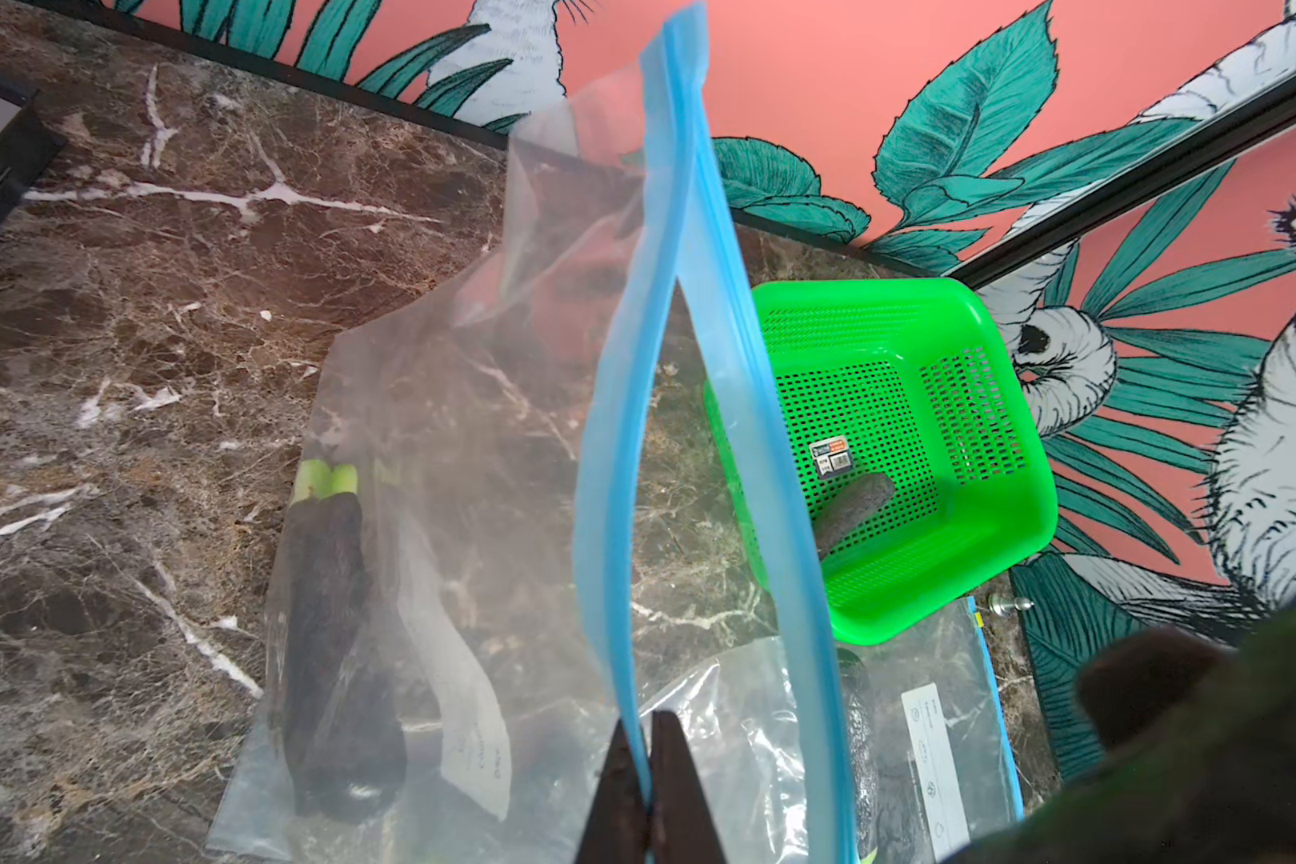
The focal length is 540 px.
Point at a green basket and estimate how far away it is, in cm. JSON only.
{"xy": [889, 358], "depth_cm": 63.1}
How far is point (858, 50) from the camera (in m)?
0.46
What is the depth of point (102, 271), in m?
0.31
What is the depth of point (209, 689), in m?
0.28
